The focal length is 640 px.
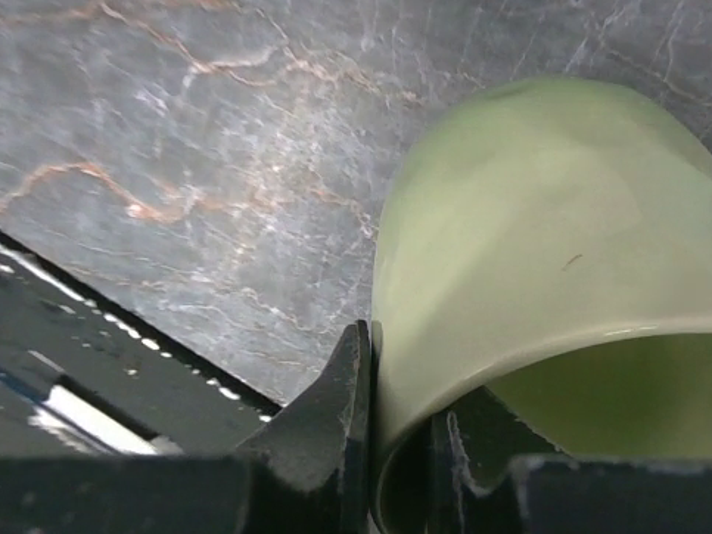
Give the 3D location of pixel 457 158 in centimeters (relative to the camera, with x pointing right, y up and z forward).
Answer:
(2.1, 2.2, 13.0)

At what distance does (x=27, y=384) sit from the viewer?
31.2cm

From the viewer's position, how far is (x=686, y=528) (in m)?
0.03

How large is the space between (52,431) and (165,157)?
14.7 centimetres

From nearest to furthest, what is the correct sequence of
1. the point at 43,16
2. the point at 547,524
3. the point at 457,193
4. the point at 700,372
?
the point at 547,524 → the point at 457,193 → the point at 700,372 → the point at 43,16

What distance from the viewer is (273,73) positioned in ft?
0.81

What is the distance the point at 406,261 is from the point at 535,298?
0.112 ft

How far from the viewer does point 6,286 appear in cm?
30.1

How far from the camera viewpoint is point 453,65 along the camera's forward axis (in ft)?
0.76

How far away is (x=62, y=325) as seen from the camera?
11.80 inches

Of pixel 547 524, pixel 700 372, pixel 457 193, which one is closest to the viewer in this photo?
pixel 547 524

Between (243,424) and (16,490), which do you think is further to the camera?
(243,424)

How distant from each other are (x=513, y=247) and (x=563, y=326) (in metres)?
0.02

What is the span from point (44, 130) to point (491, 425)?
255 millimetres

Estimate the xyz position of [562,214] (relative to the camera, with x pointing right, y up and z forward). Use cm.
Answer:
(3.5, 0.9, 10.4)

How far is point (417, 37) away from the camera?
0.23m

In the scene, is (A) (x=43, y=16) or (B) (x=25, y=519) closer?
(B) (x=25, y=519)

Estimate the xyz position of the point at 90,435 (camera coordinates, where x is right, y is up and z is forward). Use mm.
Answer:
(-123, -79, 309)

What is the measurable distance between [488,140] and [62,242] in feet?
0.74

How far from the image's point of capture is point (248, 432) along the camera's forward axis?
0.951 ft

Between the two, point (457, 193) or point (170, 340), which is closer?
point (457, 193)

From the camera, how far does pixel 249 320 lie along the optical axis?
10.88 inches

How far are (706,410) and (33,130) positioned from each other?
27.3 centimetres
